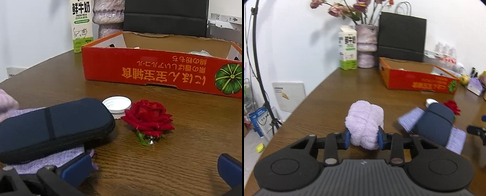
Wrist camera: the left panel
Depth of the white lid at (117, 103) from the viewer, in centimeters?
Roughly 27.0 cm.
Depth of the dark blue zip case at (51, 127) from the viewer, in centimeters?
Roughly 18.1 cm.
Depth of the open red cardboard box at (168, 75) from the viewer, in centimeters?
Roughly 33.1 cm.
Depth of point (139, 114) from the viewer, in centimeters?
Roughly 21.7 cm.
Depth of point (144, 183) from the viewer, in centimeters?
Roughly 16.3 cm.
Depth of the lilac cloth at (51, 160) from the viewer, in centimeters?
Roughly 17.4 cm.
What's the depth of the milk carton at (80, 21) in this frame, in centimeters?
Roughly 59.5 cm.
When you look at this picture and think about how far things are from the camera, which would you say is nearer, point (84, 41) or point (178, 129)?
Point (178, 129).
